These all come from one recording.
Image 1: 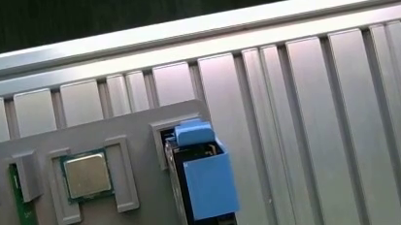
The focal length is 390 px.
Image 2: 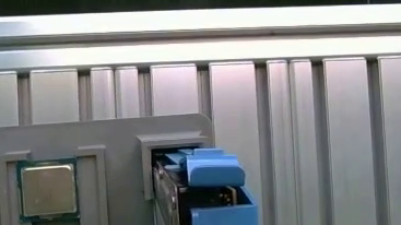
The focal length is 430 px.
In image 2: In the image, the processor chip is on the left.
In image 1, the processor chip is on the left.
